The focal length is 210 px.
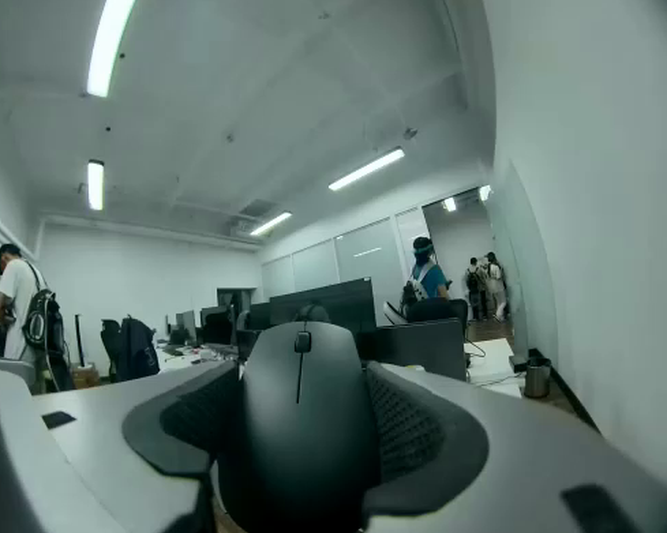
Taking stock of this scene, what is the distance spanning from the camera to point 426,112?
3.26 meters

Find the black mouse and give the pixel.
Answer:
(302, 434)

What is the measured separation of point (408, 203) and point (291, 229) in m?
3.09

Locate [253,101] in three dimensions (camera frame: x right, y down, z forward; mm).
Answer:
(-1088, -2415, 2359)

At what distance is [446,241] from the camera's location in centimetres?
375.1

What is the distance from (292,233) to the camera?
17.849ft

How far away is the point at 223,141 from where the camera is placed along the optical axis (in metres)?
2.90

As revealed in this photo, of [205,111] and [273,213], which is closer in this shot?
[205,111]

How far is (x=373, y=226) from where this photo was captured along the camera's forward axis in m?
4.17

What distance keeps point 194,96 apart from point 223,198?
2.88 meters

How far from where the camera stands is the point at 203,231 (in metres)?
4.97

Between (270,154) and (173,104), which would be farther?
(270,154)

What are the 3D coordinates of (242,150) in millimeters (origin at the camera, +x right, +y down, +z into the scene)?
(-1629, -2158, 3253)

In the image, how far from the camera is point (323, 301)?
40.04 inches

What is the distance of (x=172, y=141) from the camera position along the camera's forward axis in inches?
96.66

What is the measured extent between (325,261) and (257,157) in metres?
2.69

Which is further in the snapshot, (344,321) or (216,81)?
(216,81)

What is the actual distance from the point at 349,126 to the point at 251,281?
5069 millimetres
